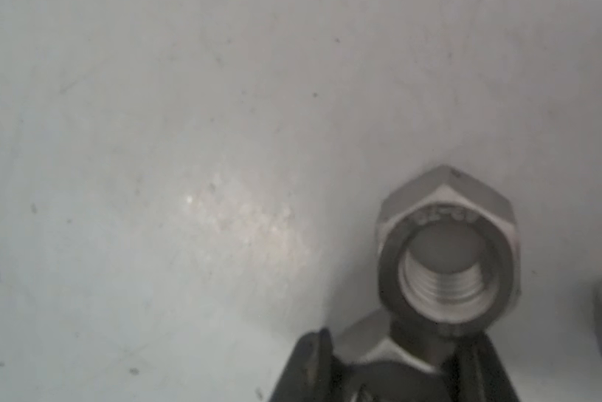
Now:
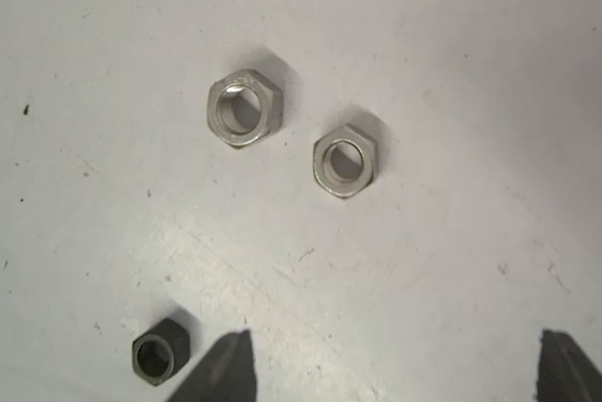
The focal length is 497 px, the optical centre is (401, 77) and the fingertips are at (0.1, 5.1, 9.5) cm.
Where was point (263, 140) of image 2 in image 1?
[498, 314]
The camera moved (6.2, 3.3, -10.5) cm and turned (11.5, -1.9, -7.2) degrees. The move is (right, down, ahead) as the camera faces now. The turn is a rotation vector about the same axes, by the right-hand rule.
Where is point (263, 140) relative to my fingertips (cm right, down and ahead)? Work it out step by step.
In image 1: (498, 314)
Lens distortion: small
Corrected for the turn = (498, 314) rotated by (-11.5, 1.9, 7.2) degrees = (488, 467)
Parallax in y = 467 - 140 = 327 px
Pixels from centre = 467 - 77 = 390 px
Depth = (focal length * move down - pixels from centre * move ahead) / parallax = (497 * 3.3 - 390 * (-10.5)) / 327 = (1640.1 - (-4095)) / 327 = 5735.1 / 327 = 17.5 cm
Right of the camera = (x - centre x) * depth / focal length = (263 - 401) * 17.5 / 497 = -4.9 cm
Down from the camera = (y - centre y) * depth / focal length = (140 - 77) * 17.5 / 497 = 2.2 cm
From the fingertips = (right, down, depth) - fingertips = (-4.9, 2.2, 17.5) - (0.1, 5.1, 9.5) = (-5.0, -2.9, 8.0) cm
Would closing now pinch that exact spot? no
